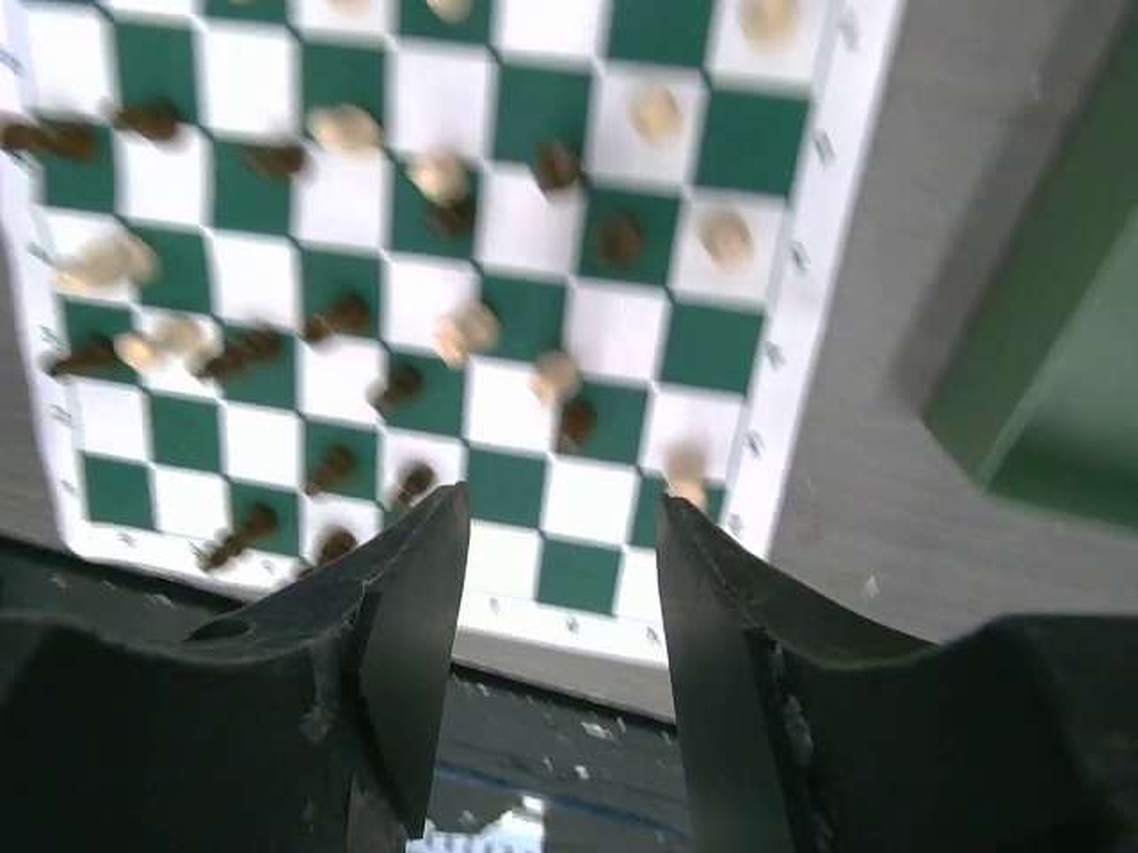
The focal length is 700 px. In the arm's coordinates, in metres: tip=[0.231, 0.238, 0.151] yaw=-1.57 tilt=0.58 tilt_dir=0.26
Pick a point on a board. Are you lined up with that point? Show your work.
Board: pixel (694, 350)
Going straight down, the gripper lands at: (620, 370)
Gap right in the image ≈ 0.027 m
Gap up in the image ≈ 0.009 m
Image right, in the arm's axes = (cos(yaw), sin(yaw)) = (cos(-1.57), sin(-1.57)) = (0.001, -1.000)
Image up, in the arm's axes = (-sin(yaw), cos(yaw)) = (1.000, 0.001)
Move = gap right * image right + gap up * image up = 0.027 * (0.001, -1.000) + 0.009 * (1.000, 0.001) = (0.009, -0.027) m
Goal = tip + move = (0.231, 0.238) + (0.009, -0.027) = (0.240, 0.211) m
Length of the move = sqrt(0.009^2 + (-0.027)^2) = 0.028 m
Lined up (within 0.02 m)? 0.028 >= 0.02, so no
